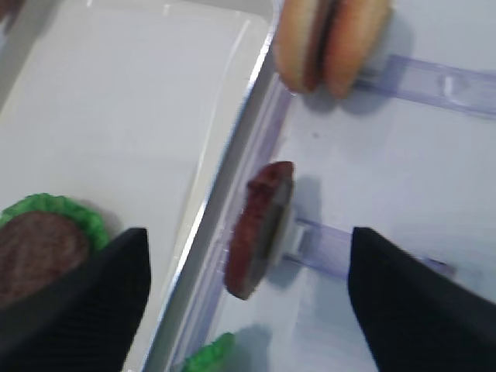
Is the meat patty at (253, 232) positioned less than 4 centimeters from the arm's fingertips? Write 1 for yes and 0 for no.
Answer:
0
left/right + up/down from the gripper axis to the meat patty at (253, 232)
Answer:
right 0.3 centimeters, down 3.4 centimeters
